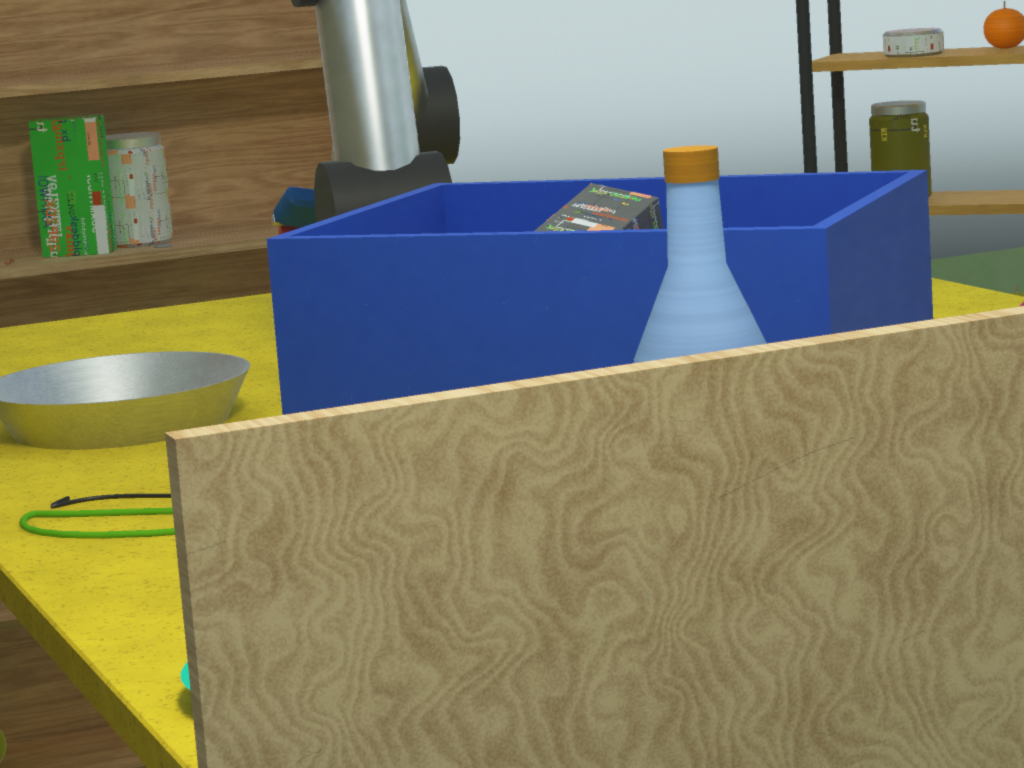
How far from the camera would you say the point at x=336, y=148 is? 217 centimetres.
How far from the camera would you say the pan at x=114, y=385 is? 239 centimetres.
How far from the camera would you say the point at x=940, y=205 is? 358 centimetres.
